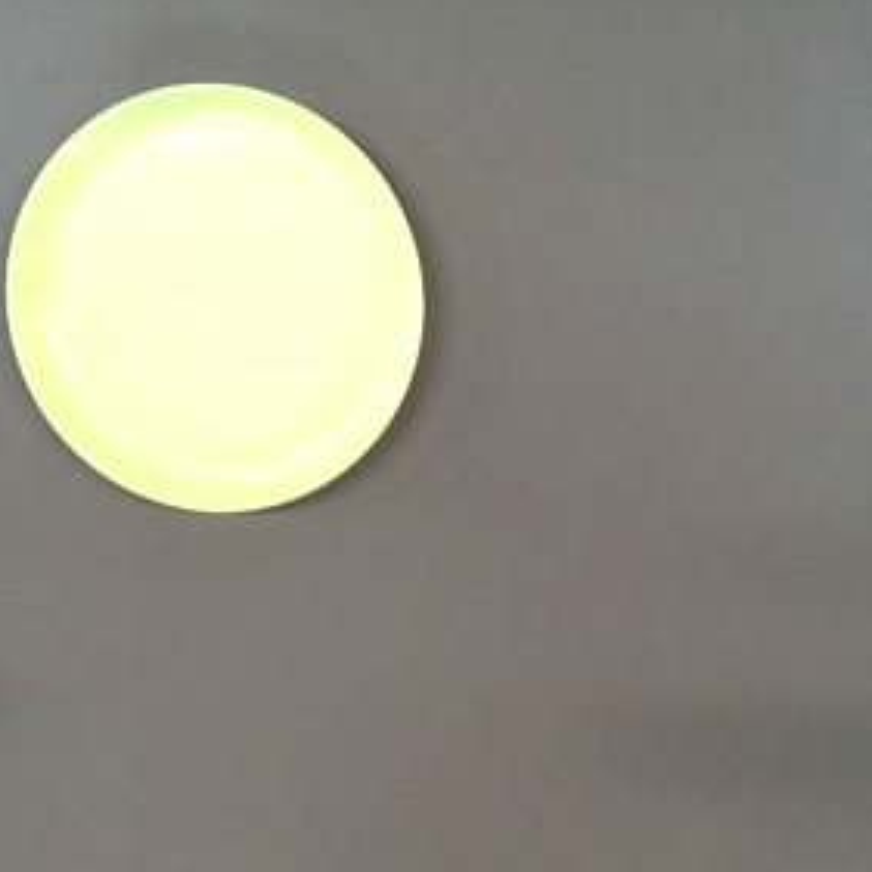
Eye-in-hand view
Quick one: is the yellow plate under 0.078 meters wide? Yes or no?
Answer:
No
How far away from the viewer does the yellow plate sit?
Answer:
0.54 meters
